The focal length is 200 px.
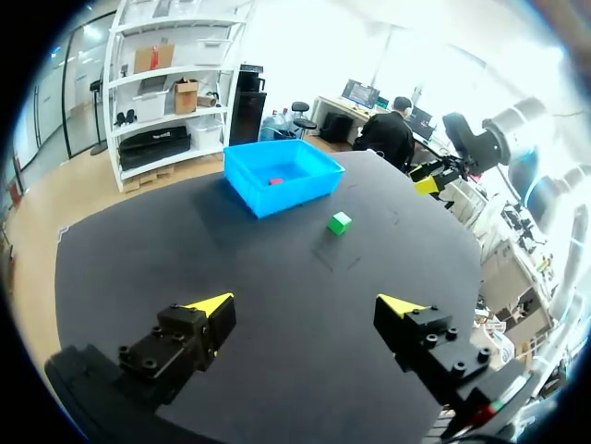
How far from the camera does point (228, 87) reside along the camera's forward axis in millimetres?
1446

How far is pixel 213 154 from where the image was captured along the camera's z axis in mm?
1778

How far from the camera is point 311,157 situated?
0.483 meters

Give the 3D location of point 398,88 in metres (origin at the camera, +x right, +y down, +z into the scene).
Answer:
(1.573, -2.300, 2.358)

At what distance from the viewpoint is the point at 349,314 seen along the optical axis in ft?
0.854

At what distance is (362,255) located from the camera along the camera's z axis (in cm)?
35.2

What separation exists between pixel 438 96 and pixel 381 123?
175.7 cm

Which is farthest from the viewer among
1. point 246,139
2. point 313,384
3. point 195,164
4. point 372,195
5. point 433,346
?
point 246,139

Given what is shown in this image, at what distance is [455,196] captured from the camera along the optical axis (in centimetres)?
225.4

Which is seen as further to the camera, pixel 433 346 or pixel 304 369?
pixel 304 369

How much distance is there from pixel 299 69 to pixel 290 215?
247.9 centimetres

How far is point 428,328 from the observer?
5.8 cm

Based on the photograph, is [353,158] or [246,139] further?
[246,139]

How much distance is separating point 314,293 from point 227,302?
7.57 inches

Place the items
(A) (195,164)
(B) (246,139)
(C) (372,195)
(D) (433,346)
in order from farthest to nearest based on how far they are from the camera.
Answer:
1. (B) (246,139)
2. (A) (195,164)
3. (C) (372,195)
4. (D) (433,346)

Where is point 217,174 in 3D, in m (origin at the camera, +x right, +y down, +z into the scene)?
(-0.204, -0.122, 0.415)

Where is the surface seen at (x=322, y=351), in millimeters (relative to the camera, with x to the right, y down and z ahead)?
(24, 161, 213)

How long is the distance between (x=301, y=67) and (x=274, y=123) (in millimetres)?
917

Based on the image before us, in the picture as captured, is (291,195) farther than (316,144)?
No

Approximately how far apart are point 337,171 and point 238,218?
232 mm

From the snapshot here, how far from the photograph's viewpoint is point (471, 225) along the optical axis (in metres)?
1.824

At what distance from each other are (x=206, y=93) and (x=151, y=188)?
1011mm

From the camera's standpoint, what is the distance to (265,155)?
447 millimetres
